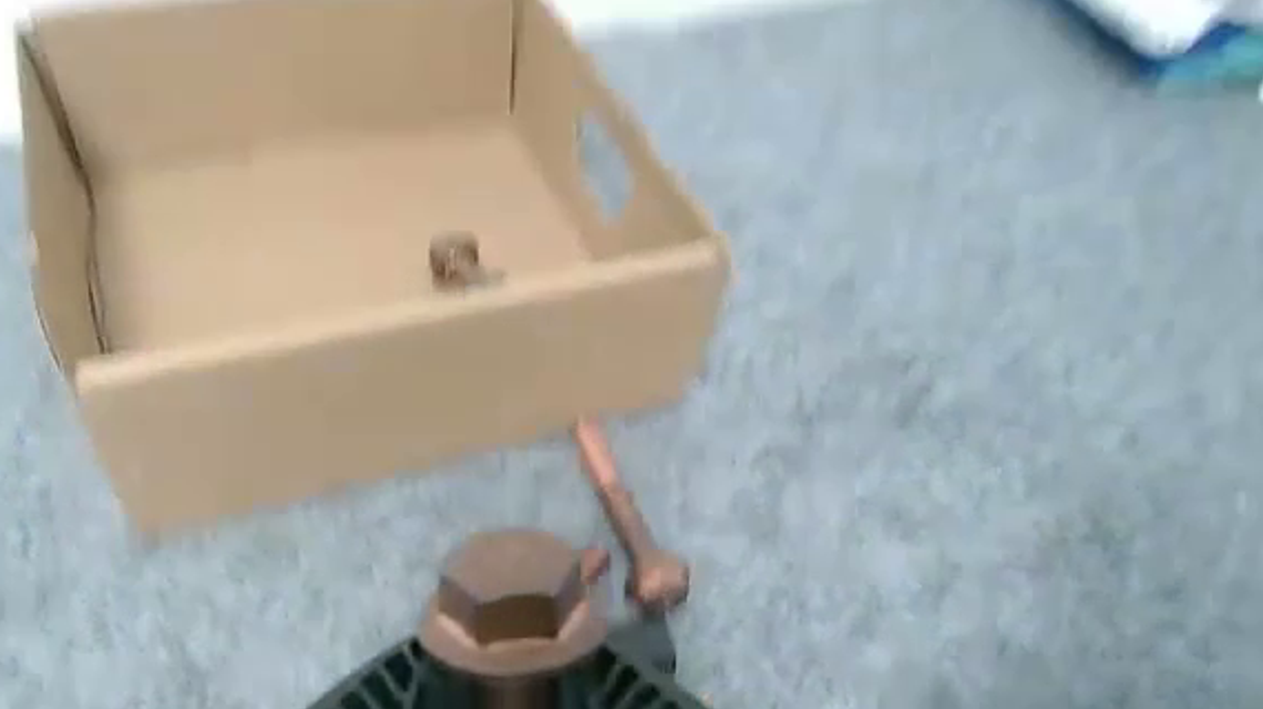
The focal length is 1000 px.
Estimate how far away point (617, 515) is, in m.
0.317
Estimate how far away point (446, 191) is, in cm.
41.8
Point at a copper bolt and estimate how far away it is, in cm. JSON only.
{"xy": [656, 583], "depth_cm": 29.5}
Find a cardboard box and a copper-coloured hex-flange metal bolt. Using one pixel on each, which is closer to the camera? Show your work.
Cardboard box: at (249, 162), depth: about 41.5 cm
Copper-coloured hex-flange metal bolt: at (510, 621), depth: about 11.4 cm
Depths: 11.4 < 41.5
Answer: copper-coloured hex-flange metal bolt
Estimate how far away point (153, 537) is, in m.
0.305
